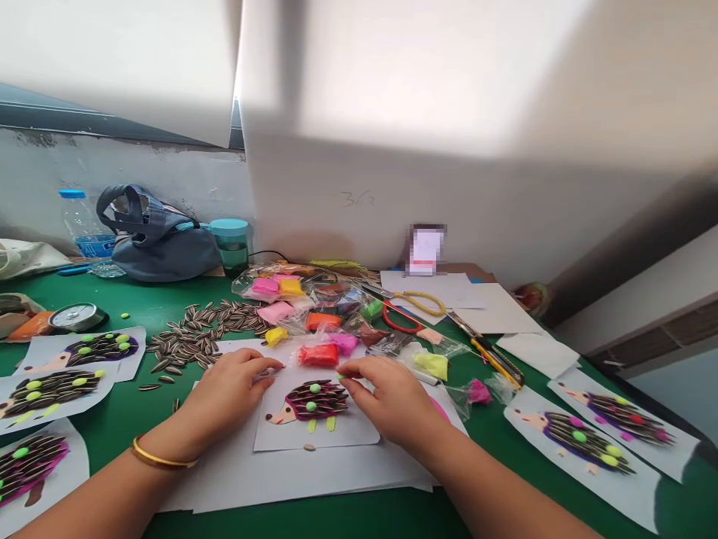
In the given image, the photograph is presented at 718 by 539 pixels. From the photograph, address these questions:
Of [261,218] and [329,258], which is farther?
[329,258]

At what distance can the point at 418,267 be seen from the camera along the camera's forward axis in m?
0.60

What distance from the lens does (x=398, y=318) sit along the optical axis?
1.706 ft

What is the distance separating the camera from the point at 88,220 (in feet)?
1.32

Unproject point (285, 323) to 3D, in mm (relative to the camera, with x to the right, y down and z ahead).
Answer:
(-130, 126, 408)

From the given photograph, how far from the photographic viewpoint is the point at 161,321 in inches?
15.08

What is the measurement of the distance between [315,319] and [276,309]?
7.8cm

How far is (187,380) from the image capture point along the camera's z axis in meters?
0.31

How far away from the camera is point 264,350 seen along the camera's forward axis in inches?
14.82

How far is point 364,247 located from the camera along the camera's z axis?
0.63 m

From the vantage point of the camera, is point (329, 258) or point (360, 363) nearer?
point (360, 363)

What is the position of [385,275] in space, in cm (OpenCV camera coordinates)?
(6.6, 1.9, 63.1)

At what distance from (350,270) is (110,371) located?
509 mm

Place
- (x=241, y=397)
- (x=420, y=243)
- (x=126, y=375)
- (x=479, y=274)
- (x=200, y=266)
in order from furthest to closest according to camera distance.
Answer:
(x=479, y=274), (x=420, y=243), (x=200, y=266), (x=126, y=375), (x=241, y=397)

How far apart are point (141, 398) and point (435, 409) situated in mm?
372

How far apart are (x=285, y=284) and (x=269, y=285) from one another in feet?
0.12

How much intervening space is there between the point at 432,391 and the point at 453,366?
0.319ft

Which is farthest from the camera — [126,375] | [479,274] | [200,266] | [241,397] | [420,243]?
[479,274]

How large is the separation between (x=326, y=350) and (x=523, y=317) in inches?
16.63

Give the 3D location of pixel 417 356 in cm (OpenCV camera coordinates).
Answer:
(9.3, 18.7, 40.0)

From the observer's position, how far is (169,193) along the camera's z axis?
0.46 metres

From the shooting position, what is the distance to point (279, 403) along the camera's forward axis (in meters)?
0.31

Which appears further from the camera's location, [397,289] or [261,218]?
[397,289]
